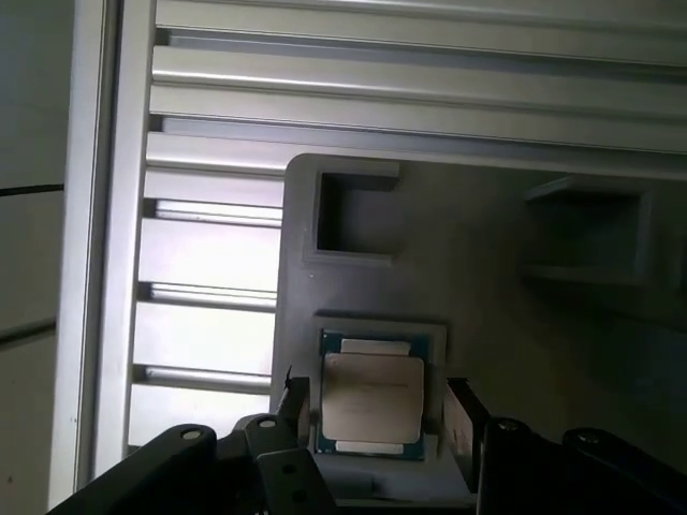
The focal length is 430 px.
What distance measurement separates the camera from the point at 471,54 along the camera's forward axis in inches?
7.66

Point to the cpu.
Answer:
(373, 399)

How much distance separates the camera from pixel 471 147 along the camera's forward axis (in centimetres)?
19.6

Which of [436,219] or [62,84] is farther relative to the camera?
[62,84]

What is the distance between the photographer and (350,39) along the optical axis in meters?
0.195

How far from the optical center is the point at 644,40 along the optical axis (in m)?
0.193

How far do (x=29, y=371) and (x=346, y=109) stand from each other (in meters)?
1.212

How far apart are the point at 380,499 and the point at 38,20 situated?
132.5 cm

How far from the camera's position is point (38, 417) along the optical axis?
105.5cm

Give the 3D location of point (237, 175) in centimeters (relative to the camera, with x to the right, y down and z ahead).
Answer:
(-5.0, -4.1, 19.8)

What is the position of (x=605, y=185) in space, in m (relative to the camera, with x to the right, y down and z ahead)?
(0.096, -0.028, 0.154)

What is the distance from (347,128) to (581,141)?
10.9 cm

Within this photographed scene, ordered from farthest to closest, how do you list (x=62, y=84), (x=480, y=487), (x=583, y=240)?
(x=62, y=84), (x=583, y=240), (x=480, y=487)

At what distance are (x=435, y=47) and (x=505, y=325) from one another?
0.131 m

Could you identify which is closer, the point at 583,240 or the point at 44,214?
the point at 583,240

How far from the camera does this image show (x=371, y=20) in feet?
0.638

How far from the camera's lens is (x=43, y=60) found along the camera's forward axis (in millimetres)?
1026

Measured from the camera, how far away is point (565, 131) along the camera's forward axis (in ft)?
0.639
